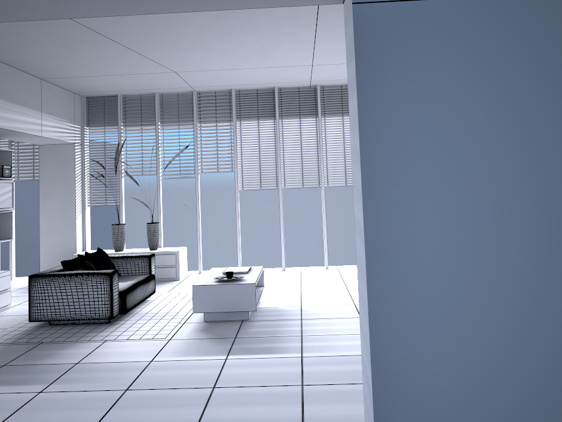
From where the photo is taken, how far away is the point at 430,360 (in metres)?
2.55

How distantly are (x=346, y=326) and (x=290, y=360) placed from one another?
1.09 metres

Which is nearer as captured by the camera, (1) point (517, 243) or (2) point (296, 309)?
(1) point (517, 243)

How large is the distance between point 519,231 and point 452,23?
41.1 inches

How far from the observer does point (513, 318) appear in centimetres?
253

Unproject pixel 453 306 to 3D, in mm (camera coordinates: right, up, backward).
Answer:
(808, -440, -2537)

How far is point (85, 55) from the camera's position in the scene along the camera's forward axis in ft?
20.6

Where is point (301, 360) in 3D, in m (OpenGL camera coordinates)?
(0.16, -1.15, -4.24)

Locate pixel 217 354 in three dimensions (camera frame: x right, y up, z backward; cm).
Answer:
(-52, -117, -449)

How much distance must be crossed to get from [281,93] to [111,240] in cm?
1391

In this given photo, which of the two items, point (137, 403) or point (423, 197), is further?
point (137, 403)

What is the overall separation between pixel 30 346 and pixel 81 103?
198 inches

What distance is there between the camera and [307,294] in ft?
22.2

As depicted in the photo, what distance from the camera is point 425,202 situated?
2522 mm

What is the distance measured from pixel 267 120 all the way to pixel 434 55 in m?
6.44

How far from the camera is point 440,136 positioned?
2.51m

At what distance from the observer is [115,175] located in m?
8.95

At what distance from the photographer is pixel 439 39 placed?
2485mm

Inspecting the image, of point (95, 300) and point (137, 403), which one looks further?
point (95, 300)

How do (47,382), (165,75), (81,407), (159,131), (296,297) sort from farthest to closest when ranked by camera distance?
(159,131)
(165,75)
(296,297)
(47,382)
(81,407)

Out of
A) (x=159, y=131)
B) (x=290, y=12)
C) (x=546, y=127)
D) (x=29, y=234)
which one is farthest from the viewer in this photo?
(x=29, y=234)

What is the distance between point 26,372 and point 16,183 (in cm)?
1275

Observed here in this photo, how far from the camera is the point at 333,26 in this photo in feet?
18.0
